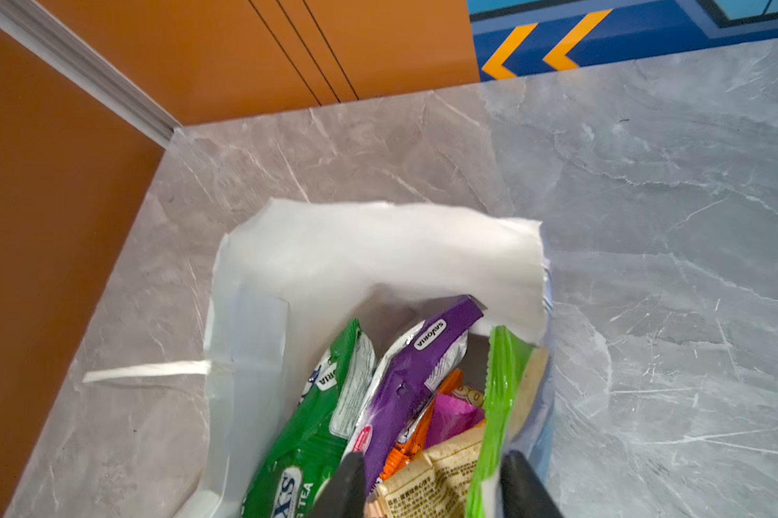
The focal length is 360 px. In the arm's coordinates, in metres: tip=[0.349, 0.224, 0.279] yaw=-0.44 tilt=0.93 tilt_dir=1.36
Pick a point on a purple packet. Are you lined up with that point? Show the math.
Purple packet: pixel (413, 367)
Going straight down, the gripper lands at: (514, 445)
Gap right in the image ≈ -0.042 m
Gap up in the image ≈ 0.044 m
Image right, in the arm's axes = (cos(yaw), sin(yaw)) = (cos(-0.44), sin(-0.44)) = (0.905, -0.426)
Image up, in the arm's axes = (-sin(yaw), cos(yaw)) = (0.426, 0.905)
Move = gap right × image right + gap up × image up = -0.042 × (0.905, -0.426) + 0.044 × (0.426, 0.905) = (-0.019, 0.058) m
New position = tip + move = (0.349, 0.224) + (-0.019, 0.058) = (0.330, 0.282) m
Distance to move = √((-0.019)² + 0.058²) = 0.061 m
Lined up (within 0.02 m)? 0.061 ≥ 0.02, so no
